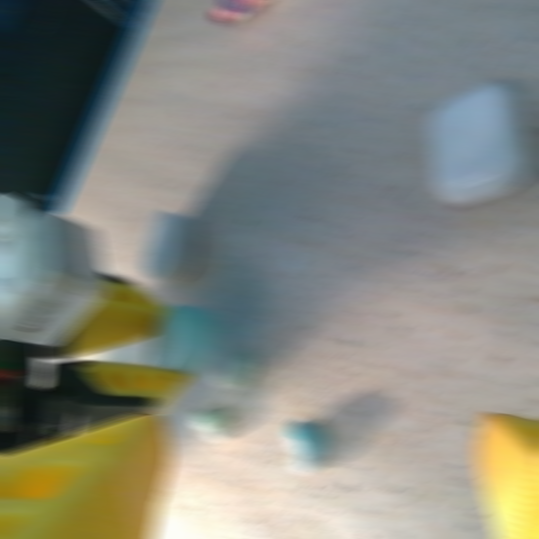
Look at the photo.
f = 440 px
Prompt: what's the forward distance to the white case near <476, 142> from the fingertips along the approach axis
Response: I'd say 146 millimetres.

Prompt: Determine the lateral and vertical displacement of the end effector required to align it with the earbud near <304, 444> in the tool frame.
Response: The move is 7 millimetres to the left and 111 millimetres down.

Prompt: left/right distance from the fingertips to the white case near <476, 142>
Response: Maybe 74 millimetres to the right.

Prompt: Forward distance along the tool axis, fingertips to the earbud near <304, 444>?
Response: Approx. 100 millimetres.

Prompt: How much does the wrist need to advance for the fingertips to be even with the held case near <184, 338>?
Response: 138 millimetres in the pointing direction.

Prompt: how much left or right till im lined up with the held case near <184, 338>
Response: Roughly 76 millimetres to the left for the held case near <184, 338>.

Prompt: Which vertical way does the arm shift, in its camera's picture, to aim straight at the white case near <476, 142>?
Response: Nudge it up.

